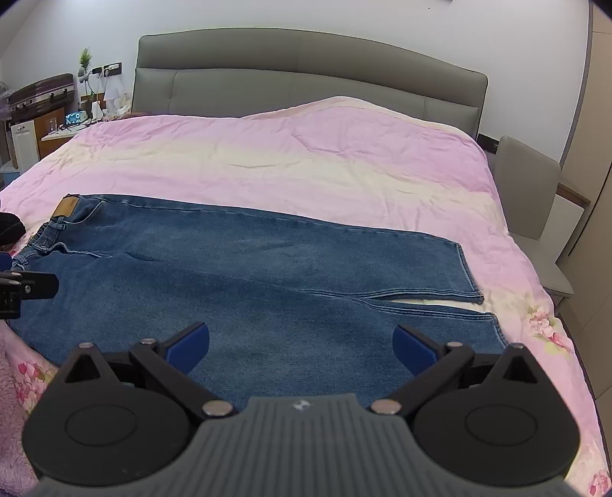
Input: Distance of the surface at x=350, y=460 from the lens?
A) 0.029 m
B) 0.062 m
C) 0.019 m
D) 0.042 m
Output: D
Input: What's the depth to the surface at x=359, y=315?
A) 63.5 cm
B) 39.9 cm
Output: B
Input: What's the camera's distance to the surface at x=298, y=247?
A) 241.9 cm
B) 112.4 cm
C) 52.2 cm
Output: C
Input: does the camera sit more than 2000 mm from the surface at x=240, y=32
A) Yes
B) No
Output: B
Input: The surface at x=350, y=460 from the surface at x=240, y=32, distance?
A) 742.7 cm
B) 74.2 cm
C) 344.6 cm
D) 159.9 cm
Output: D
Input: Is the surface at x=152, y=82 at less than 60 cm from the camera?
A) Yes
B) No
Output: B
